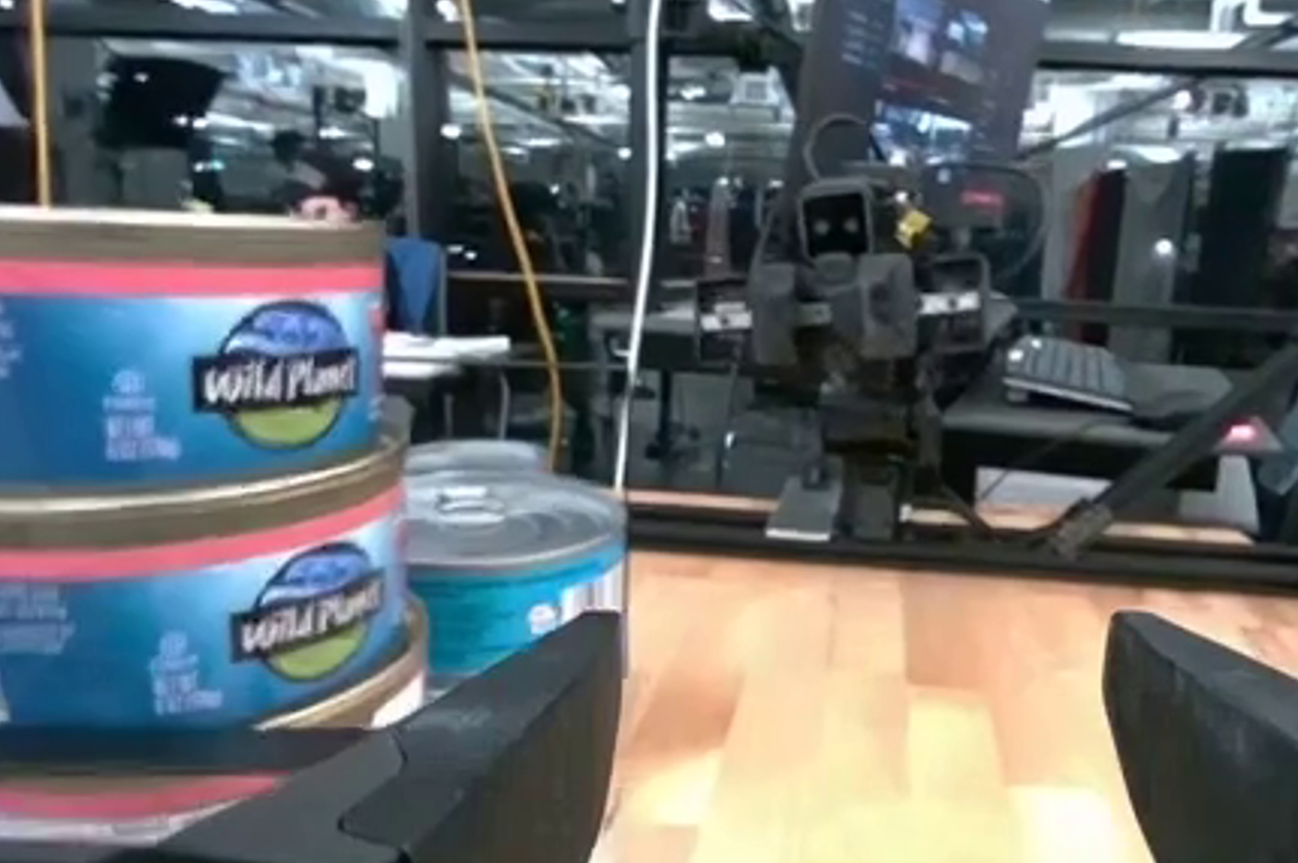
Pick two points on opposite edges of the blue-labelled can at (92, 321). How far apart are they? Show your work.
Physical size ≈ 4.0 cm
Edge pixels: (85, 490), (97, 212)
Size in pixels = sqrt((97 - 85)^2 + (490 - 212)^2) = 278 px
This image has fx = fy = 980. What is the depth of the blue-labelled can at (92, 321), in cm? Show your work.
Depth = focal length * physical size / size in pixels = 980 * 4.0 / 278 = 14.1 cm
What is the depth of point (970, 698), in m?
0.54
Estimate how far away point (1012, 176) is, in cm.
115.5
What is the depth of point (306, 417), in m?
0.16
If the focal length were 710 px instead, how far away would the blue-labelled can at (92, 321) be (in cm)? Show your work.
Depth = focal length * physical size / size in pixels = 710 * 4.0 / 278 = 10.2 cm
